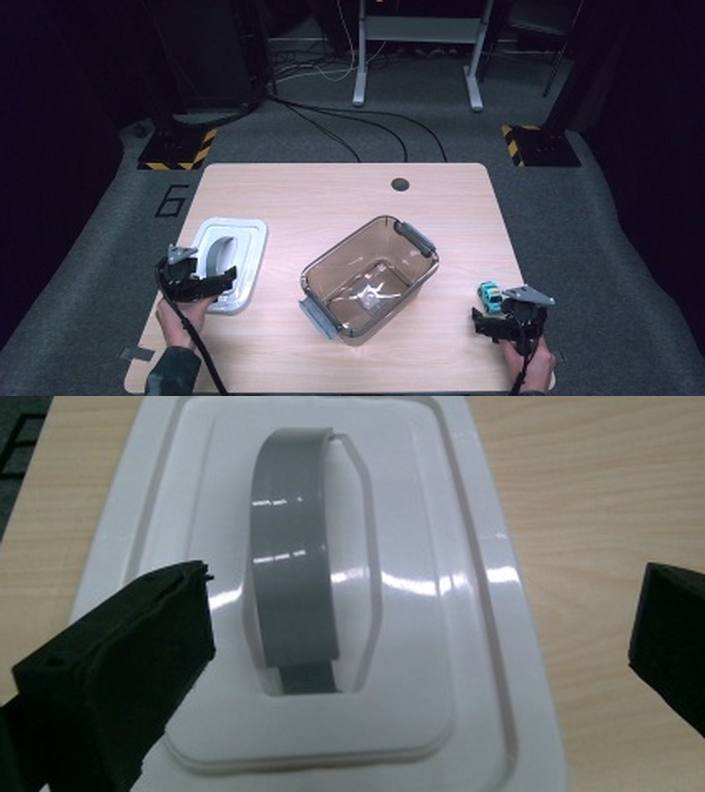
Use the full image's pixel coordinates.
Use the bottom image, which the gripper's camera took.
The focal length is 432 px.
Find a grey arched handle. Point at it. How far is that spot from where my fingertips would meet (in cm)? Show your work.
Where the fingertips would meet: pixel (419, 583), depth ≈ 11.4 cm
Grey arched handle: pixel (289, 563), depth ≈ 13.6 cm
Ahead = object depth - fingertip depth = 13.6 - 11.4 = 2.2 cm
Right of the fingertips ≈ -3.9 cm
Down from the fingertips ≈ -0.5 cm
Total distance = √(ahead² + right² + down²) = √(2.2² + (-3.9)² + (-0.5)²) = 4.5 cm
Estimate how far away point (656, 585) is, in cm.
7.8
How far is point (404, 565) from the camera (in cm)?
19.0
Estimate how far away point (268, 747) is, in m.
0.147
